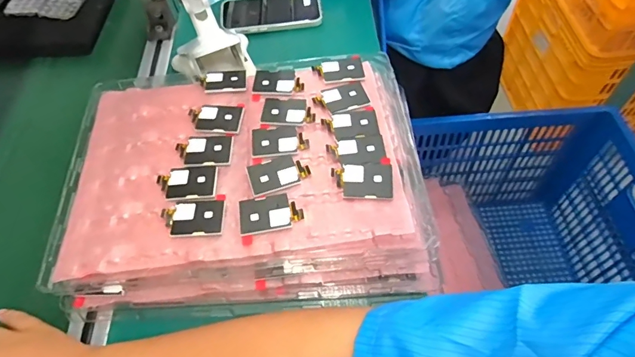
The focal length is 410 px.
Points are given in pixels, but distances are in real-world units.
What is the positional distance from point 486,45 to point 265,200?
32.73 inches

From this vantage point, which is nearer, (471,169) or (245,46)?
(245,46)

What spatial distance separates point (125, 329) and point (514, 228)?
3.757 feet

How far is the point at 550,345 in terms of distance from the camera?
21.3 cm

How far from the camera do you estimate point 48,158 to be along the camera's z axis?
53.6cm

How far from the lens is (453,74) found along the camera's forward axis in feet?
3.170

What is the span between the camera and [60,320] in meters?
0.396

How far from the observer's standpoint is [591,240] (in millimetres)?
1083

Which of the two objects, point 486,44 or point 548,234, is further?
point 548,234

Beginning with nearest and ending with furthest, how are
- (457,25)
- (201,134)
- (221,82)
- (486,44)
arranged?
1. (201,134)
2. (221,82)
3. (457,25)
4. (486,44)

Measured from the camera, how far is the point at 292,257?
1.216ft

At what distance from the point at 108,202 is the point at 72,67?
0.313m

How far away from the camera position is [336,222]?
0.374 meters

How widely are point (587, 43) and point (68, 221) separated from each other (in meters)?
1.204

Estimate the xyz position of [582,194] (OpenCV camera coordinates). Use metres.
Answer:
(0.747, 0.045, 1.168)

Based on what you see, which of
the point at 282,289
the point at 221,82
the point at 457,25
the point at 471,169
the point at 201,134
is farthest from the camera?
the point at 471,169

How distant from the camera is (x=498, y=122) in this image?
0.979m

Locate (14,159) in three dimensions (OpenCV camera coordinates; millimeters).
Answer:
(-386, -24, 527)

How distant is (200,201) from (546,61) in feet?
4.065

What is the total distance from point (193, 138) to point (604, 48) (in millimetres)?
1086

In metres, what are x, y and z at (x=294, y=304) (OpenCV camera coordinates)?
(-0.022, 0.119, 0.390)

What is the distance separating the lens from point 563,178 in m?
1.171

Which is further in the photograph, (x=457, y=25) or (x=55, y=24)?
(x=457, y=25)
